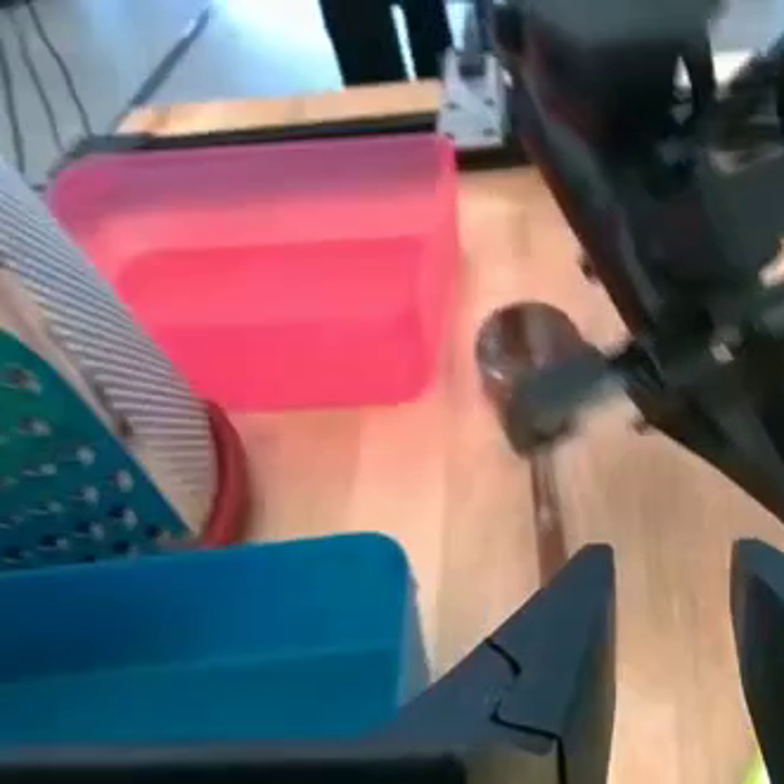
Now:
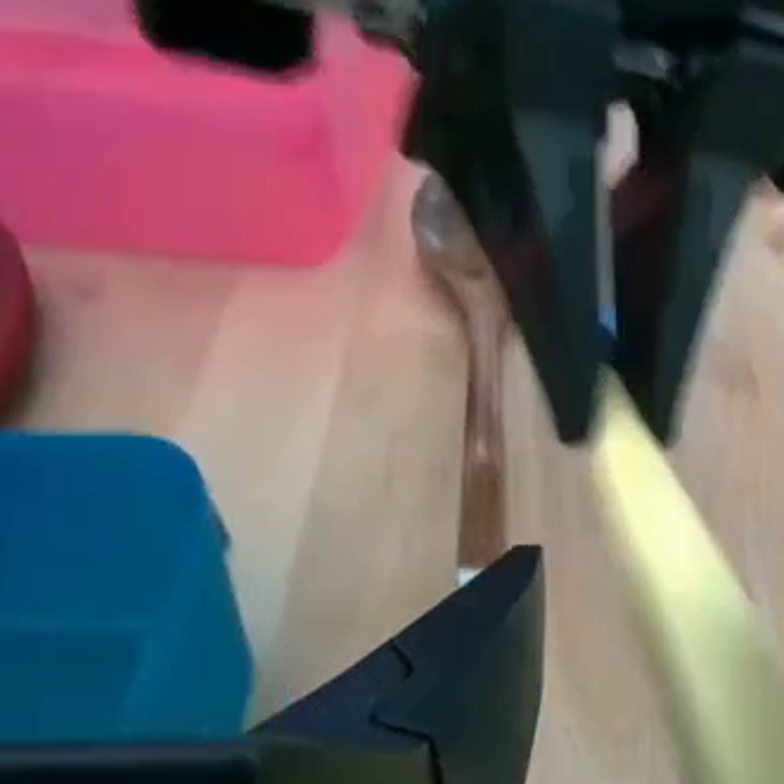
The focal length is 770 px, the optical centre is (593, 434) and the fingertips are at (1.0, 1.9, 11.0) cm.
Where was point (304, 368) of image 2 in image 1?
[421, 471]
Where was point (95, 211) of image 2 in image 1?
[268, 384]
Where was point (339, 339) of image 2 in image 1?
[440, 447]
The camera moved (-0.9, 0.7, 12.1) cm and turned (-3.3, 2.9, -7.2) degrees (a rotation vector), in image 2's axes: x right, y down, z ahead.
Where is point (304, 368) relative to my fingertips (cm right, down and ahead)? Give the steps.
Match in image 1: (421, 471)
Lens distortion: small
With the camera's turn undone = (421, 471) rotated by (3.3, -2.9, 7.2) degrees = (379, 402)
Parallax in x = 379 - 304 = 75 px
Pixels from centre = 379 - 593 = -214 px
Depth = (focal length * move right - pixels from centre * move ahead) / parallax = (770 * (-0.9) - (-214) * 12.1) / 75 = (-693 - (-2589.4)) / 75 = 1896.4 / 75 = 25.3 cm
Right of the camera = (x - centre x) * depth / focal length = (304 - 593) * 25.3 / 770 = -9.5 cm
Down from the camera = (y - centre y) * depth / focal length = (368 - 434) * 25.3 / 770 = -2.2 cm
From the fingertips = (right, down, depth) - fingertips = (-9.5, -2.2, 25.3) - (1.0, 1.9, 11.0) = (-10.5, -4.1, 14.3) cm
Between the fingers? no
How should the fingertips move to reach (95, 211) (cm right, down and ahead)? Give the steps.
Match in image 1: (268, 384)
Lens distortion: small
With the camera's turn undone = (268, 384) rotated by (3.3, -2.9, 7.2) degrees = (231, 294)
Parallax in x = 231 - 95 = 136 px
Pixels from centre = 231 - 593 = -362 px
Depth = (focal length * move right - pixels from centre * move ahead) / parallax = (770 * (-0.9) - (-362) * 12.1) / 136 = (-693 - (-4380.2)) / 136 = 3687.2 / 136 = 27.1 cm
Right of the camera: about -17.8 cm
Down from the camera: about -7.9 cm
From the fingertips = (right, down, depth) - fingertips = (-17.8, -7.9, 27.1) - (1.0, 1.9, 11.0) = (-18.8, -9.8, 16.1) cm
Between the fingers? no
